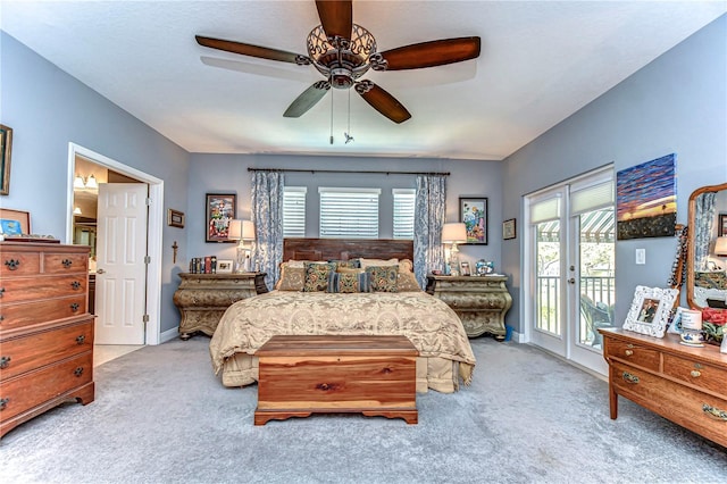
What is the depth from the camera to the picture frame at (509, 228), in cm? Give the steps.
Edges: (509, 218), (509, 239)
Real size across the line of sight ≈ 33.0 cm
Size in the image = 239 - 218 = 21 px
Focal length ≈ 340 px
Depth = focal length * real size / size in the image = 340 * 33.0 / 21 = 534.3 cm
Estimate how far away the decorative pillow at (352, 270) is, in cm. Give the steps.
Edges: (336, 269), (365, 271)
Real size across the line of sight ≈ 35.9 cm
Size in the image = sqrt((365 - 336)^2 + (271 - 269)^2) = 29 px
Depth = focal length * real size / size in the image = 340 * 35.9 / 29 = 420.9 cm
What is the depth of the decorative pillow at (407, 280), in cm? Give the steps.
Edges: (397, 289), (421, 289)
Real size across the line of sight ≈ 29.9 cm
Size in the image = 421 - 397 = 24 px
Depth = focal length * real size / size in the image = 340 * 29.9 / 24 = 423.6 cm
